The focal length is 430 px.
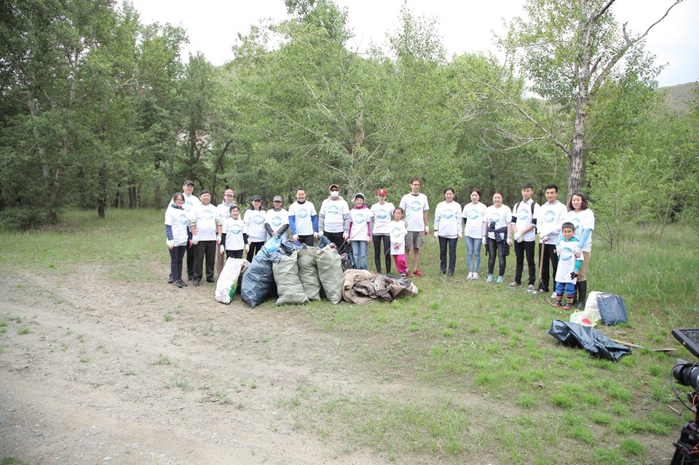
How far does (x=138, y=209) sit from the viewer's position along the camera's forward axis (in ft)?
97.1

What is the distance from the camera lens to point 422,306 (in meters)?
7.03

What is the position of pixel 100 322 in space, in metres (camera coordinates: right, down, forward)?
(-3.52, 1.28, 6.15)

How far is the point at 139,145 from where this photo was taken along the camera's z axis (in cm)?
2327

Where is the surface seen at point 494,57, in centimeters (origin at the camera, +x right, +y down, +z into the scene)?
(419, -507, 1259)

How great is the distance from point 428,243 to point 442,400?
10.2m

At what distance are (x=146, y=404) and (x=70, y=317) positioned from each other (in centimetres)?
329

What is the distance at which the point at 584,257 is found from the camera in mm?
6648

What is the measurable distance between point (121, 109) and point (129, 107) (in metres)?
1.18

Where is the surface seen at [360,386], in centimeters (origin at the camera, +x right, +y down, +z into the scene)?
(11, 155, 438)

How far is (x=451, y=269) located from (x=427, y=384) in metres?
5.08

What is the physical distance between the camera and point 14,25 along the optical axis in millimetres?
15453

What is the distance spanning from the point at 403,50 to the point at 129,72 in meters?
18.8

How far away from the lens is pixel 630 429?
356 cm

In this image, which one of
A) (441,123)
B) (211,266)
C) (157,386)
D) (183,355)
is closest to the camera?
(157,386)

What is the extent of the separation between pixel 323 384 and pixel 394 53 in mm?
9049

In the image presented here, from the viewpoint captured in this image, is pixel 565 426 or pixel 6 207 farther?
pixel 6 207

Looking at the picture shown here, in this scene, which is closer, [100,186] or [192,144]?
[100,186]

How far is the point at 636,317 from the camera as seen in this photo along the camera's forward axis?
6359 mm

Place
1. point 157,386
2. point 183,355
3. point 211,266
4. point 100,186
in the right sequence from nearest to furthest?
point 157,386 < point 183,355 < point 211,266 < point 100,186

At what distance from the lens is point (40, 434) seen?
11.0ft

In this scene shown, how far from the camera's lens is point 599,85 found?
40.7 feet

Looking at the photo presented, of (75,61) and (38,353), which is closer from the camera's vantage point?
(38,353)
